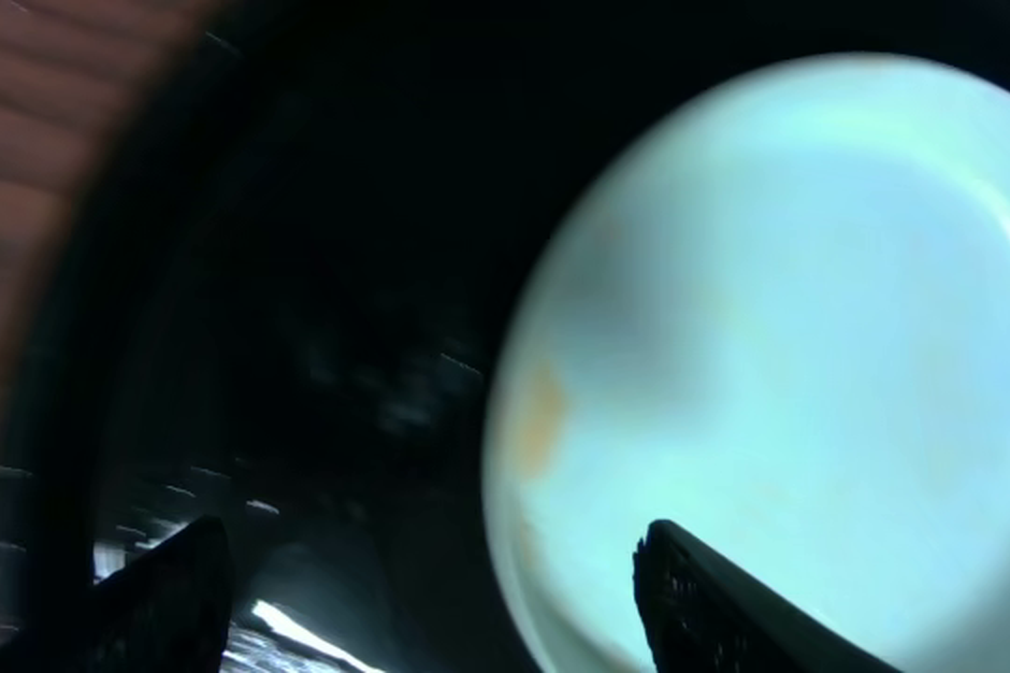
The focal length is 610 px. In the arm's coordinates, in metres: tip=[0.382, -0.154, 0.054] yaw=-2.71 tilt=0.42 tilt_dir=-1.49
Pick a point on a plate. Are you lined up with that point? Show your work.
Plate: pixel (786, 298)
Spot straight below the gripper: (396, 456)
Offset right in the image: about 0.104 m
Offset up in the image: about 0.041 m
Image right, in the arm's axes = (cos(yaw), sin(yaw)) = (cos(-2.71), sin(-2.71)) = (-0.908, -0.418)
Image up, in the arm's axes = (-sin(yaw), cos(yaw)) = (0.418, -0.908)
Move = offset right * image right + offset up * image up = 0.104 * (-0.908, -0.418) + 0.041 * (0.418, -0.908) = (-0.077, -0.081) m
New position = tip + move = (0.382, -0.154) + (-0.077, -0.081) = (0.305, -0.235) m
Length of the move = sqrt((-0.077)^2 + (-0.081)^2) = 0.112 m
Lined up (within 0.02 m)? 0.112 >= 0.02, so no
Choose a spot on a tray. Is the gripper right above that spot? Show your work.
Tray: pixel (300, 281)
Spot straight below the gripper: (396, 456)
Offset right in the image: about -0.024 m
Offset up in the image: about 0.044 m
Image right, in the arm's axes = (cos(yaw), sin(yaw)) = (cos(-2.71), sin(-2.71)) = (-0.908, -0.418)
Image up, in the arm's axes = (-sin(yaw), cos(yaw)) = (0.418, -0.908)
Move = offset right * image right + offset up * image up = -0.024 * (-0.908, -0.418) + 0.044 * (0.418, -0.908) = (0.040, -0.030) m
New position = tip + move = (0.382, -0.154) + (0.040, -0.030) = (0.422, -0.184) m
Length of the move = sqrt(0.040^2 + (-0.030)^2) = 0.050 m
Lined up (within 0.02 m)? 0.050 >= 0.02, so no
